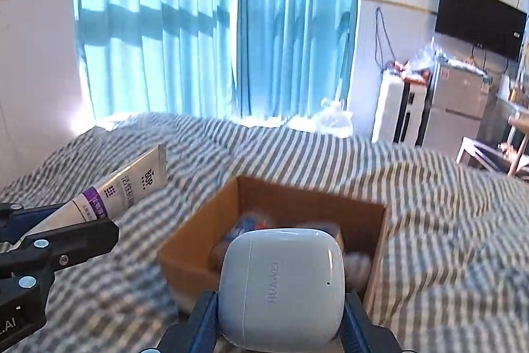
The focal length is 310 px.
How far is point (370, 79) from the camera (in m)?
2.094
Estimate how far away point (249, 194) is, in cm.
45.1
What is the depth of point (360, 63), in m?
2.050
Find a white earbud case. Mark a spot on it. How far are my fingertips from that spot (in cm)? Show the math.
Where the fingertips would meet: at (282, 304), depth ~ 12.9 cm
White earbud case: at (280, 294), depth ~ 10.7 cm
Forward = object depth - fingertip depth = 10.7 - 12.9 = -2.2 cm
Right of the fingertips ~ -0.1 cm
Down from the fingertips ~ -1.0 cm
Straight-line distance = sqrt(forward**2 + right**2 + down**2) = sqrt((-2.2)**2 + (-0.1)**2 + (-1.0)**2) = 2.4 cm
